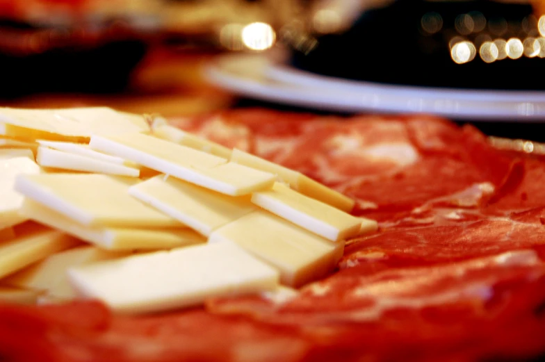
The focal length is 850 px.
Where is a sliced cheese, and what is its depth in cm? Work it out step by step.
Pixel: (173, 278)
Endpoints: (75, 286), (273, 269)
Size in pixels = √((273 − 75)² + (286 − 269)²) = 199 px
Actual size ≈ 5.8 cm
Distance from the camera = focal length × actual size ÷ size in pixels = 850 × 5.8 ÷ 199 = 24.8 cm
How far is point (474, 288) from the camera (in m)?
0.24
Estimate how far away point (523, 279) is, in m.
0.24
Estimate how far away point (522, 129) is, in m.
0.36
